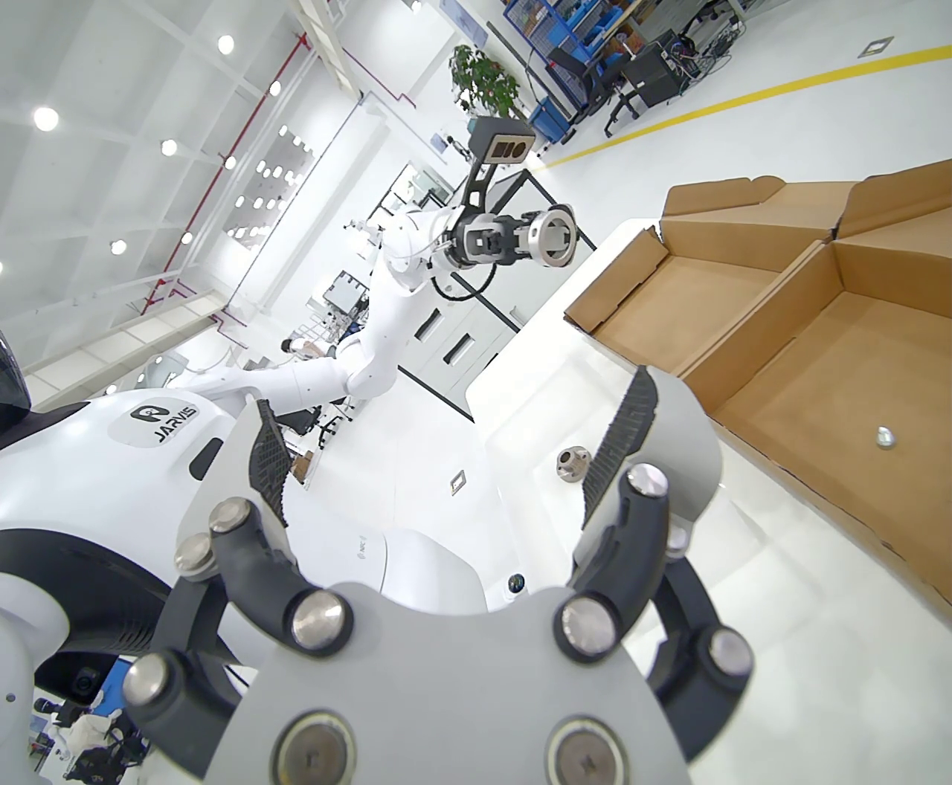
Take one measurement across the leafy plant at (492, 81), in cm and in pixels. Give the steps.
Physical size ≈ 66.7 cm
Edge pixels: (453, 81), (515, 81)
Size in pixels = 515 - 453 = 62 px
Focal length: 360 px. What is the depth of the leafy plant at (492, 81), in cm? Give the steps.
Distance from the camera = focal length × physical size / size in pixels = 360 × 66.7 / 62 = 387.3 cm
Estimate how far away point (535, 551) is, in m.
0.49
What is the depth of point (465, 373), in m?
1.24
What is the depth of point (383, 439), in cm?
361.0
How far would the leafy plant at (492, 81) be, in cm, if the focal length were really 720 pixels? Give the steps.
Distance from the camera = focal length × physical size / size in pixels = 720 × 66.7 / 62 = 774.6 cm
